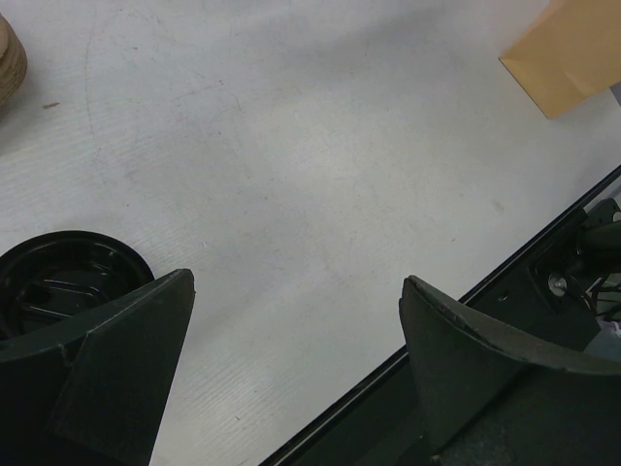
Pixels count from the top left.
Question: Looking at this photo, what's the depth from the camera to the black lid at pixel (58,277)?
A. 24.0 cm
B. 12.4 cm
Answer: A.

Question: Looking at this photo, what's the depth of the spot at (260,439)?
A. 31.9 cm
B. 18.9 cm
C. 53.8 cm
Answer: A.

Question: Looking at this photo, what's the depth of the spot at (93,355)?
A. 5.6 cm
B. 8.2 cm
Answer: B.

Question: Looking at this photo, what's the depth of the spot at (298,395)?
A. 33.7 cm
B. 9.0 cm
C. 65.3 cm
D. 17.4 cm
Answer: A.

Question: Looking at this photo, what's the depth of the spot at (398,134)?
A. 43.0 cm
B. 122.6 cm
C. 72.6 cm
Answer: A.

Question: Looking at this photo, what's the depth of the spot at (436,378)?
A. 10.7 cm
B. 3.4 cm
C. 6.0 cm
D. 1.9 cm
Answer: A.

